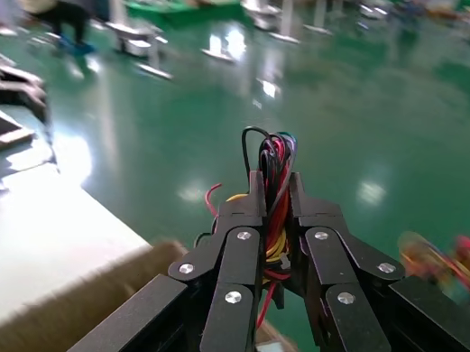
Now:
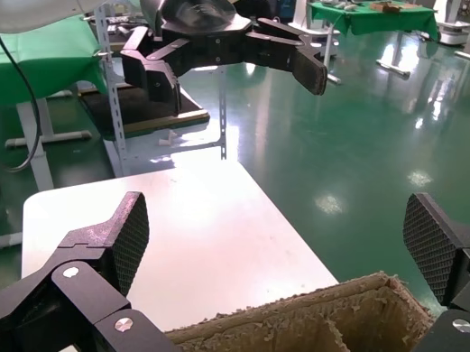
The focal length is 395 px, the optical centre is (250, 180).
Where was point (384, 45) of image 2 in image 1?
[209, 36]
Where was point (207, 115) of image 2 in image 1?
[29, 134]
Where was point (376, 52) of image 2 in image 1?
[204, 43]
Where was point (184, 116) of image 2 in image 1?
[4, 138]
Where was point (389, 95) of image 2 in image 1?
[222, 82]
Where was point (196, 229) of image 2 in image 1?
[29, 250]
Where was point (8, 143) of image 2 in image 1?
out of view
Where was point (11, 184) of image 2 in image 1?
out of view
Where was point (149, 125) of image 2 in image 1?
out of view
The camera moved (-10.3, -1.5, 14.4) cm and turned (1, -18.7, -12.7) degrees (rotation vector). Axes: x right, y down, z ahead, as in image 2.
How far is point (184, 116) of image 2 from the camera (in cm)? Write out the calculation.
In image 1: (4, 138)
Lens distortion: small
With the camera's turn undone = (4, 138) rotated by (-1, 18.7, 12.7) degrees = (169, 117)
Disparity in x = 169 - 184 = -15 px
Pixels from centre = 169 - 250 = -81 px
Depth = (focal length × move right - pixels from centre × move ahead) / disparity = (395 × (-10.3) - (-81) × 14.4) / (-15) = (-4068.5 - (-1166.4)) / (-15) = -2902.1 / (-15) = 193.5 cm
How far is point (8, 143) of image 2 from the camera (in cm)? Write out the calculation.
In image 1: out of view, so can't triangulate
Depth by eye ≈ 246.3 cm
